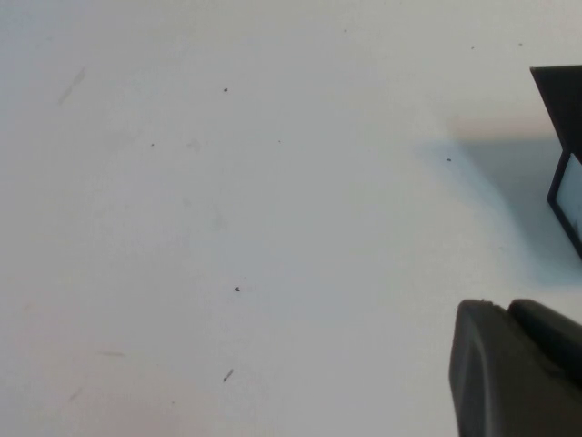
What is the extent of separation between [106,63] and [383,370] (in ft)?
1.348

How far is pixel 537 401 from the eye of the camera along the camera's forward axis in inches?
2.79

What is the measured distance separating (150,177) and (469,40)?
0.309 m

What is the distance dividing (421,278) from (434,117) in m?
0.160

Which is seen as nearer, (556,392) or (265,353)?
(556,392)

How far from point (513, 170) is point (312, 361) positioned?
0.195m

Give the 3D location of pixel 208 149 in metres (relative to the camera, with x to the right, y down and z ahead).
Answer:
(-0.060, -0.058, 0.417)

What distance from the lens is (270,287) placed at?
1.039ft

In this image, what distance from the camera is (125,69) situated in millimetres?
519

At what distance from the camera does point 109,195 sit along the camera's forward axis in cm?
38.9

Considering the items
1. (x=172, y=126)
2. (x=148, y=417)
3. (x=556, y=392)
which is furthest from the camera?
(x=172, y=126)

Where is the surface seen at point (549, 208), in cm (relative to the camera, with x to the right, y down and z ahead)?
(16.1, -1.0, 34.0)

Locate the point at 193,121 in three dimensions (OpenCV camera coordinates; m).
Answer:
(-0.076, -0.085, 0.446)

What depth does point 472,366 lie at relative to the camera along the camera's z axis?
102 mm

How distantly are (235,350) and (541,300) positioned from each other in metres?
0.164

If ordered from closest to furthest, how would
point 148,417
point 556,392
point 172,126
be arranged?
point 556,392
point 148,417
point 172,126

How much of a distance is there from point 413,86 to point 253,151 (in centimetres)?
14.8

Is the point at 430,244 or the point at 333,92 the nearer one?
the point at 430,244

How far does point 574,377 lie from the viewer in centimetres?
8.3

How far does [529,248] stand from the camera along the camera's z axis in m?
0.317

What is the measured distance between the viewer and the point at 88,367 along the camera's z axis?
291mm

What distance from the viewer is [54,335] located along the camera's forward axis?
0.308 m

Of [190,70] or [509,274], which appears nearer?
[509,274]
